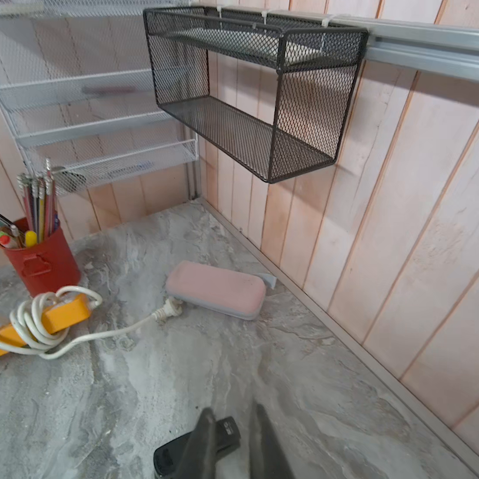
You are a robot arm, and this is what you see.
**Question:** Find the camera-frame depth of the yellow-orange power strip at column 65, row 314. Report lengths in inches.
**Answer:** 17.1 inches

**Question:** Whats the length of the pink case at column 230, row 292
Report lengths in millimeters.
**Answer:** 172 millimeters

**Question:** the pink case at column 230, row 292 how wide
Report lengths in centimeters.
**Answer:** 7.0 centimeters

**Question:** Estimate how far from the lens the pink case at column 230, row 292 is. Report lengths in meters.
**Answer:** 0.497 meters

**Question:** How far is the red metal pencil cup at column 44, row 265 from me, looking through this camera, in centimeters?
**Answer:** 48.6 centimeters

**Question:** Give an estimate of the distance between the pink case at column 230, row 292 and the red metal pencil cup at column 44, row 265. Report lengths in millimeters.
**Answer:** 312 millimeters

